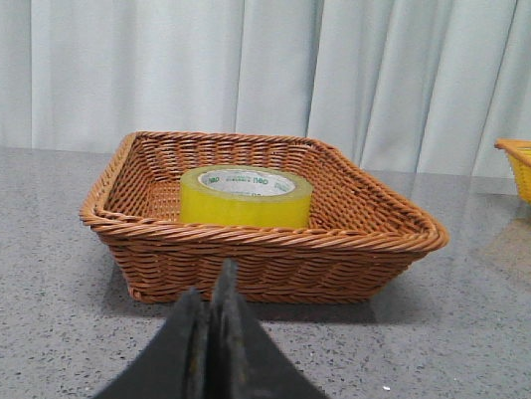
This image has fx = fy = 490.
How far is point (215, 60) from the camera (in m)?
0.734
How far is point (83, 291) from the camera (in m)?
0.349
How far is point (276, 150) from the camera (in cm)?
61.1
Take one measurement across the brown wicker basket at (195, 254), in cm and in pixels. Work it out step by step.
True span ≈ 23.9 cm
Opposite edges: (81, 217), (433, 217)
Apparent span = 433 - 81 = 352 px
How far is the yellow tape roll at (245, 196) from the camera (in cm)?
39.2
